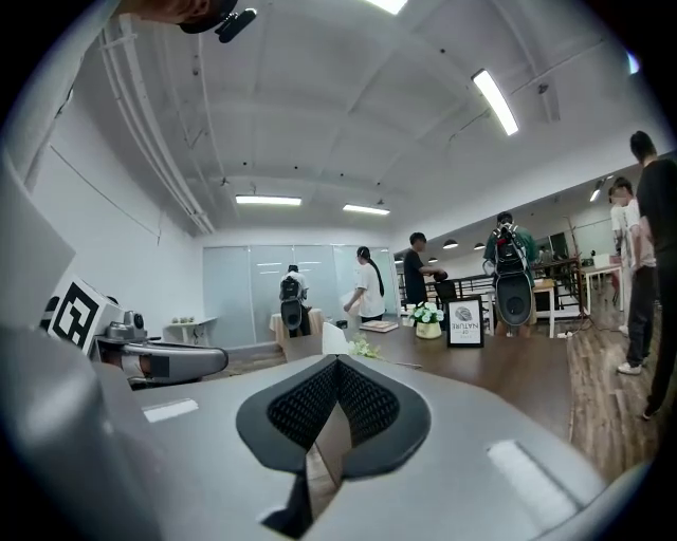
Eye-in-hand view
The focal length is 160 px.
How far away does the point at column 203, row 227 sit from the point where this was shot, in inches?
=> 109.2 inches
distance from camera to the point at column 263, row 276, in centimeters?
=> 348.3 centimeters
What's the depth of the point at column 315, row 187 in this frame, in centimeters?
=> 345.1 centimeters
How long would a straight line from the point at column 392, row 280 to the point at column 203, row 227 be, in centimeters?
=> 531.3 centimeters
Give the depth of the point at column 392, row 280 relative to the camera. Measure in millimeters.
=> 5013 millimeters
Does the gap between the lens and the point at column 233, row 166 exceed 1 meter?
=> yep
